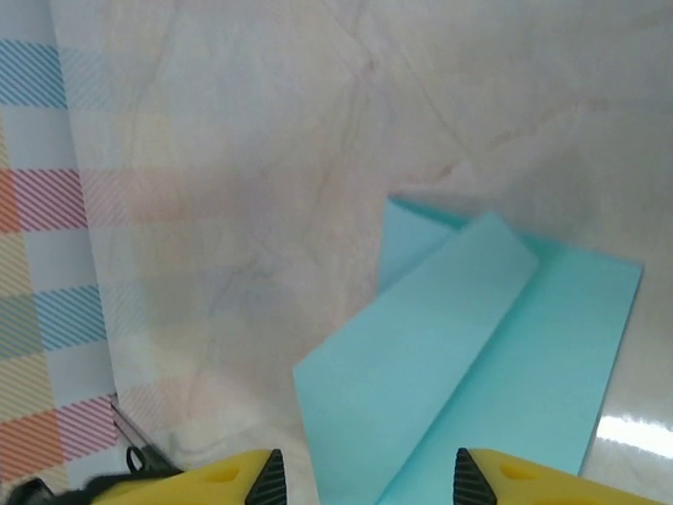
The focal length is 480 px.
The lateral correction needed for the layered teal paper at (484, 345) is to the right.
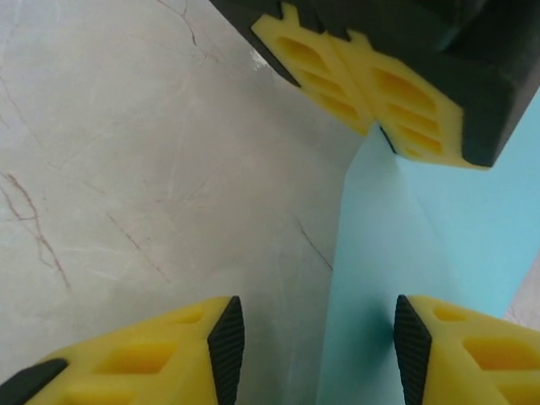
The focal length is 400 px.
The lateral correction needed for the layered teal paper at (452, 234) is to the right.
